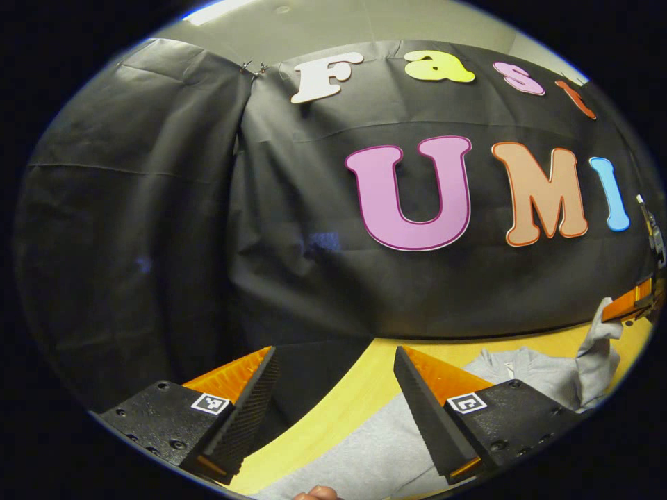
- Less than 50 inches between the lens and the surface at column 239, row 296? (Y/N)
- Y
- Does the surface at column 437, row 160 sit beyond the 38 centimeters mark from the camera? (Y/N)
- Y
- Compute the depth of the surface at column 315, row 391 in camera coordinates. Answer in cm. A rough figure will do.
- Looks like 66 centimeters.
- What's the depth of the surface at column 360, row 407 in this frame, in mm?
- Close to 325 millimeters.
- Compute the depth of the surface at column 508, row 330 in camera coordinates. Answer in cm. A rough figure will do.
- 49 centimeters, roughly.
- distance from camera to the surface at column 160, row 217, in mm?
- The depth is 385 millimeters.
